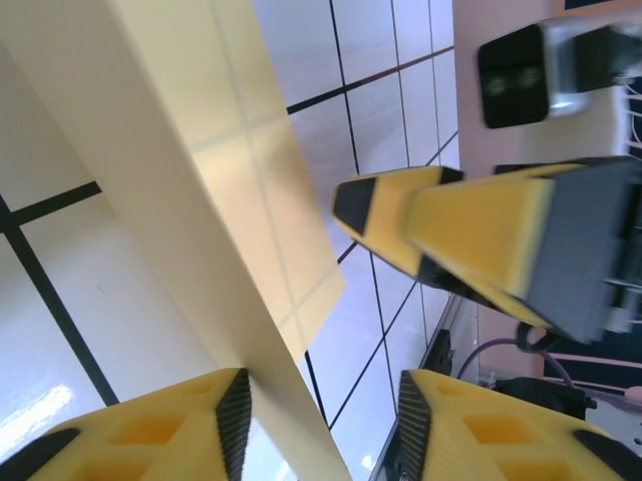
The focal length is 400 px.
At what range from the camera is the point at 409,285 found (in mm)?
384

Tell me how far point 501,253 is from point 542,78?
0.10m

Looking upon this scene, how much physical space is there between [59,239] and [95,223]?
1.2 centimetres

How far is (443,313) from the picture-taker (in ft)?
1.67

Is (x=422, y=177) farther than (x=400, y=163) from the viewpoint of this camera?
No

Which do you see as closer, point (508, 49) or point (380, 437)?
point (508, 49)

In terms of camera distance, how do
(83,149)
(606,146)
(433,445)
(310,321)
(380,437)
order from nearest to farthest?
(433,445) → (83,149) → (606,146) → (310,321) → (380,437)

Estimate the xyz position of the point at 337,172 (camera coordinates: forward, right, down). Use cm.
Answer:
(25.0, 1.2, -4.4)

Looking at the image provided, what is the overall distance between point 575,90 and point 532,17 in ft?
1.34

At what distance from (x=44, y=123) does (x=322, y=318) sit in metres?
0.18

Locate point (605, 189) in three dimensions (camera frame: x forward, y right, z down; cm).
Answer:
(12.1, 8.8, -1.6)

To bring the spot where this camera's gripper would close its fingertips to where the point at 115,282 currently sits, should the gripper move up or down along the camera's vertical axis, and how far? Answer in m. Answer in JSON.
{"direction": "up", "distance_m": 0.021}

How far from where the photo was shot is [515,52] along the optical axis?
173 mm

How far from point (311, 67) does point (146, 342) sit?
163 mm

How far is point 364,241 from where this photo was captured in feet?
0.61

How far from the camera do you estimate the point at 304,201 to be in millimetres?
221

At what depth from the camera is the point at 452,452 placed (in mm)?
59

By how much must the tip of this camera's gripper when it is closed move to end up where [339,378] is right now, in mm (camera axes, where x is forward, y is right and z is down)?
(178, 13, 59)

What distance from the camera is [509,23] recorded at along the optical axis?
492 millimetres

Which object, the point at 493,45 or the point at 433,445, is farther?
the point at 493,45

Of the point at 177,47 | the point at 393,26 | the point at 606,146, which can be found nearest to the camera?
the point at 177,47

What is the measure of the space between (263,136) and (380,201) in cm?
6.3

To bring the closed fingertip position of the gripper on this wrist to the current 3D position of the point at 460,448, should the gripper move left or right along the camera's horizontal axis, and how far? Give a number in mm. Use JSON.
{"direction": "right", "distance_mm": 19}

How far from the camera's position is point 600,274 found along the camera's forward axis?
0.13 meters

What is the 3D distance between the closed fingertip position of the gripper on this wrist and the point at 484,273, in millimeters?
60

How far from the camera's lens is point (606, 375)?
64.7cm

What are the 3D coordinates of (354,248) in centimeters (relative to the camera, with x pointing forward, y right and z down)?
(27.8, 2.5, 0.4)
